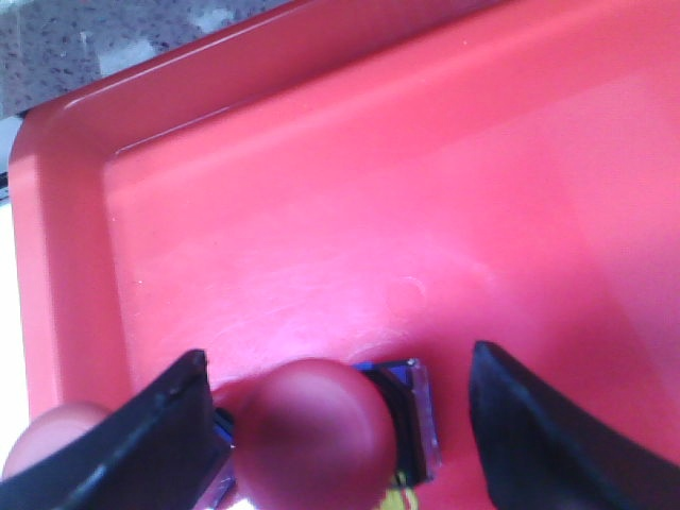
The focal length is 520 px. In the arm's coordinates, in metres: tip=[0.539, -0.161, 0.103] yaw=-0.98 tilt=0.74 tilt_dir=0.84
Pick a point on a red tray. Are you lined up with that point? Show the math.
Red tray: at (440, 191)
Where the gripper would land, going straight down: (350, 386)
Offset right in the picture ≈ 0.022 m
Offset up in the picture ≈ 0.079 m
Picture right, in the arm's axes = (cos(yaw), sin(yaw)) = (cos(-0.98), sin(-0.98)) = (0.557, -0.830)
Picture up, in the arm's axes = (-sin(yaw), cos(yaw)) = (0.830, 0.557)
Move = offset right × picture right + offset up × picture up = 0.022 × (0.557, -0.830) + 0.079 × (0.830, 0.557) = (0.078, 0.026) m
Target = tip + move = (0.539, -0.161) + (0.078, 0.026) = (0.617, -0.135) m
Distance to move = √(0.078² + 0.026²) = 0.082 m
Lined up (within 0.02 m)? 0.082 ≥ 0.02, so no
